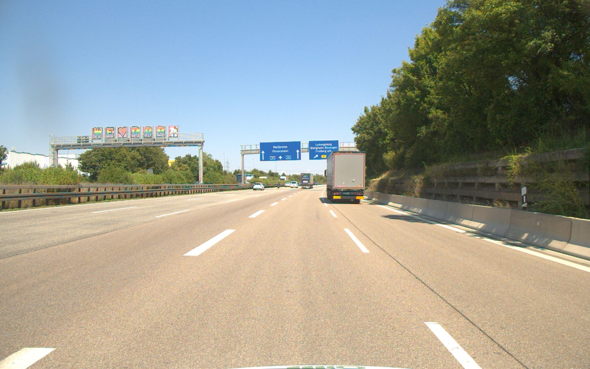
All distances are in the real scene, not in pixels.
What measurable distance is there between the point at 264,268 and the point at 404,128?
1243 inches

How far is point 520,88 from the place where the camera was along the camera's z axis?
70.1 feet

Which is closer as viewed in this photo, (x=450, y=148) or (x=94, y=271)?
(x=94, y=271)

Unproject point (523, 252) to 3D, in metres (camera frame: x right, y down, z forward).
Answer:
(5.27, 1.60, 11.68)

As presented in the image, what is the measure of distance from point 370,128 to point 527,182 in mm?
46275

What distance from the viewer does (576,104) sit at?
56.0 ft

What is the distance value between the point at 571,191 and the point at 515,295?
8.05 metres

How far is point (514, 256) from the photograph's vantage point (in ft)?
36.3

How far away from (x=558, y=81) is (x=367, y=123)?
45.3 meters

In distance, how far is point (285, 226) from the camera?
17.8 meters

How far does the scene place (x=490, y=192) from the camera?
2048cm

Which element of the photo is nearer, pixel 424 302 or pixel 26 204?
pixel 424 302

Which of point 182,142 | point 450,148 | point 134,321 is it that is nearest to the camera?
point 134,321

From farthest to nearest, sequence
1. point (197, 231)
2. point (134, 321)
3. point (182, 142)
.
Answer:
1. point (182, 142)
2. point (197, 231)
3. point (134, 321)

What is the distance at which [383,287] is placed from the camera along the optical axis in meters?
7.61

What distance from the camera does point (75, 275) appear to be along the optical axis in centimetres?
811

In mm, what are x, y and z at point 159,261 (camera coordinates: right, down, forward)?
(-2748, 1498, 9736)

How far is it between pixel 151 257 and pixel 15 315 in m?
4.55

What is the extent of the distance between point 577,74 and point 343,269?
12.3 metres

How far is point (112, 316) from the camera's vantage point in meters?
5.73

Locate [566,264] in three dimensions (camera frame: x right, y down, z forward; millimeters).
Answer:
(5354, 1597, 9959)

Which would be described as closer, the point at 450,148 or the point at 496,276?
the point at 496,276

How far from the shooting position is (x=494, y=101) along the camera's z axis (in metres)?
23.4
